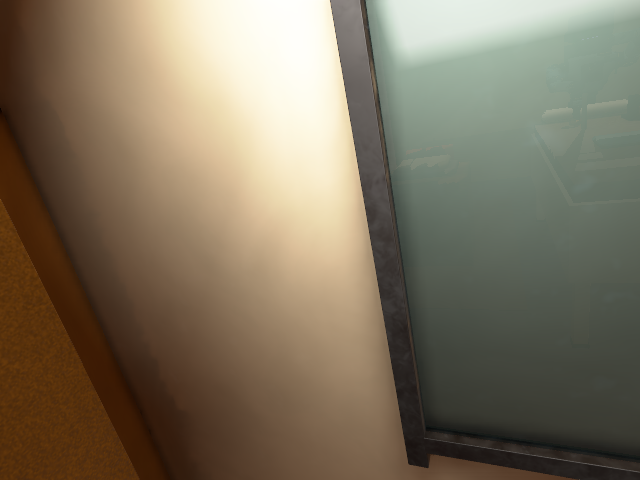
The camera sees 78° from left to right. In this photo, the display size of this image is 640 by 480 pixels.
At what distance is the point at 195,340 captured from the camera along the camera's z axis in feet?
3.920

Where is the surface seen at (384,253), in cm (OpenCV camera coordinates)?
(12.7, 2.7, 78.0)

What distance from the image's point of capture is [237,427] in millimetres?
1292

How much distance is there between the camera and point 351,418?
1082 millimetres

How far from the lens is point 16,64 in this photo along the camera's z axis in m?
1.019

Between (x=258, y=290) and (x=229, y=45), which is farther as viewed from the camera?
(x=258, y=290)

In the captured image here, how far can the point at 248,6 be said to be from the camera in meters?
0.747

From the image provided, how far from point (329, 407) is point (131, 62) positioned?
39.21 inches

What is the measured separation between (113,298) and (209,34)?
0.876 metres

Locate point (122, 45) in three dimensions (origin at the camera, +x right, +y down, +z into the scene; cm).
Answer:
(-44.0, -43.3, 88.1)

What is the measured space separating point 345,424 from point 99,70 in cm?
109.9

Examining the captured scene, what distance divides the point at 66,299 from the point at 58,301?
2.5 centimetres

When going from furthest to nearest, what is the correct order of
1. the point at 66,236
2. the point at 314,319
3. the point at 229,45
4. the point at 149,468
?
the point at 149,468 > the point at 66,236 > the point at 314,319 > the point at 229,45

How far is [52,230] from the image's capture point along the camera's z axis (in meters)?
1.219

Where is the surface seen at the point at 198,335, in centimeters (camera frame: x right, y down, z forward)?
(-36.3, 28.5, 118.1)

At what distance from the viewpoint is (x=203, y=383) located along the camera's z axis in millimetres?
1265

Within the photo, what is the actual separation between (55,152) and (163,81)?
454 millimetres

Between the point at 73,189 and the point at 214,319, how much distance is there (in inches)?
21.53

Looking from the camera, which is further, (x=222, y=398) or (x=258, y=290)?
(x=222, y=398)

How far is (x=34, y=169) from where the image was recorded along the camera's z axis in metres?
1.155

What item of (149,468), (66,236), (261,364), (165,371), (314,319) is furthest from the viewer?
(149,468)

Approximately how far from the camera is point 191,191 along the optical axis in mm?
974

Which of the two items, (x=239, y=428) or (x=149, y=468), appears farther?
(x=149, y=468)
